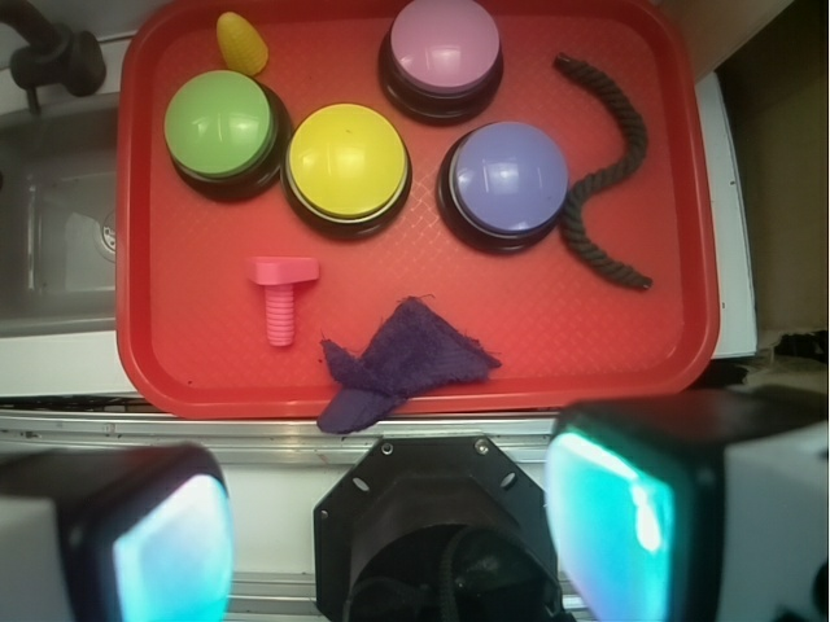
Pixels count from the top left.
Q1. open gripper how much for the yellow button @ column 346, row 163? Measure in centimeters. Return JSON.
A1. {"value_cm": 7.6}

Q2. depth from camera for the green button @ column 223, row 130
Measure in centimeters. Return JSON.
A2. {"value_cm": 26.8}

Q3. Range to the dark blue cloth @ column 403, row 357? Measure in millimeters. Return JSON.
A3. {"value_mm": 272}

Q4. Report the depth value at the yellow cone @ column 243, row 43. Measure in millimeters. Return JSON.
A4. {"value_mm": 284}

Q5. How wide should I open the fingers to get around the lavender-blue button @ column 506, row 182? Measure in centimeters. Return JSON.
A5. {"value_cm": 7.6}

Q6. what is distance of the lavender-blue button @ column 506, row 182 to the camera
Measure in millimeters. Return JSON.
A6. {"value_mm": 267}

